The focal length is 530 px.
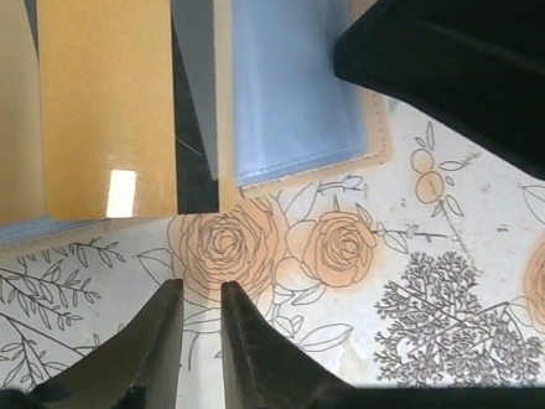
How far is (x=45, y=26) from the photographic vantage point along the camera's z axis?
0.438 ft

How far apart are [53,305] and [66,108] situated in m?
0.06

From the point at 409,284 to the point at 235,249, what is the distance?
0.07 m

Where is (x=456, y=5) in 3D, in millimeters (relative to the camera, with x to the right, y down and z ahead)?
(43, -47, 134)

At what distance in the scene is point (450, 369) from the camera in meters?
0.21

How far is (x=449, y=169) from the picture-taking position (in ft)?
0.67

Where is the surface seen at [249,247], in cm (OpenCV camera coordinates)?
(-0.8, 1.4, 17.0)

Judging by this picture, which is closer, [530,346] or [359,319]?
[359,319]

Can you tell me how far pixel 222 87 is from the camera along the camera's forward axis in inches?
6.16

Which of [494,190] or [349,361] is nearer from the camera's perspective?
[349,361]

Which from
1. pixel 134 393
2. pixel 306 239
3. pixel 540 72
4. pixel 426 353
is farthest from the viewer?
pixel 426 353

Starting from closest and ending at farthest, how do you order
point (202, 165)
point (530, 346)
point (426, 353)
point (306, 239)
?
point (202, 165), point (306, 239), point (426, 353), point (530, 346)

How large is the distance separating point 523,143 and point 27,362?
0.459 ft

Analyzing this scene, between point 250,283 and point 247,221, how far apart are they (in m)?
0.02

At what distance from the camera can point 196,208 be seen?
0.15m

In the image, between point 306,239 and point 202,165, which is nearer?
point 202,165

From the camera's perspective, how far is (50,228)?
139 mm

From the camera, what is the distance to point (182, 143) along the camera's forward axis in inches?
5.92

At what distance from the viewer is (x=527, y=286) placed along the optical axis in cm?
22.2

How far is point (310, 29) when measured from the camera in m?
0.17

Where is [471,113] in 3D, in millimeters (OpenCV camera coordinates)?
(50, -23, 143)

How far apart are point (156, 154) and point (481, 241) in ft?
0.43

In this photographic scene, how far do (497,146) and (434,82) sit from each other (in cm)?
2.6
